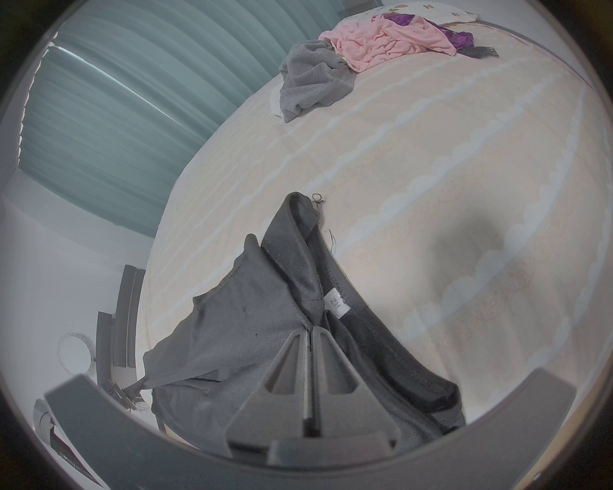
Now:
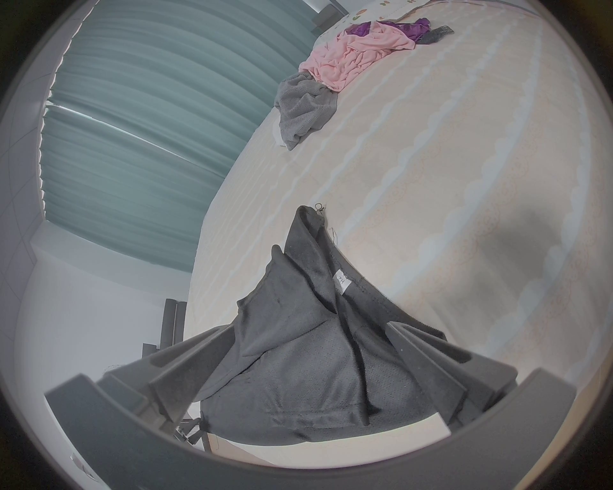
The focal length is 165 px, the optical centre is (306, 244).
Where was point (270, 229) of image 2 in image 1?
[246, 213]
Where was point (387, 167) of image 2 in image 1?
[415, 173]
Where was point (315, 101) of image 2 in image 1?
[332, 73]
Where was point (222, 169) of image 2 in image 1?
[204, 133]
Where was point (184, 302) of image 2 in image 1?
[143, 272]
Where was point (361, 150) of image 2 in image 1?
[382, 142]
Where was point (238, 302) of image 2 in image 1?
[195, 299]
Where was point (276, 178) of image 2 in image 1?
[264, 151]
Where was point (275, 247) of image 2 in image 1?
[250, 237]
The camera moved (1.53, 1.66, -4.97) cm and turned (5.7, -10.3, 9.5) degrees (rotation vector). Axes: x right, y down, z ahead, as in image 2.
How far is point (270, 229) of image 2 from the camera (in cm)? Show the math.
Same point in image 1: (246, 213)
Lens distortion: small
Corrected for the turn = (246, 213) rotated by (-5.7, 10.3, -9.5) degrees = (276, 238)
Parallax in y = 238 - 229 = 9 px, too small to triangulate
Estimated depth ≈ 29.2 cm
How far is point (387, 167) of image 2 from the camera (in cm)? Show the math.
Same point in image 1: (415, 173)
Lens distortion: too large to triangulate
Estimated depth ≈ 15.4 cm
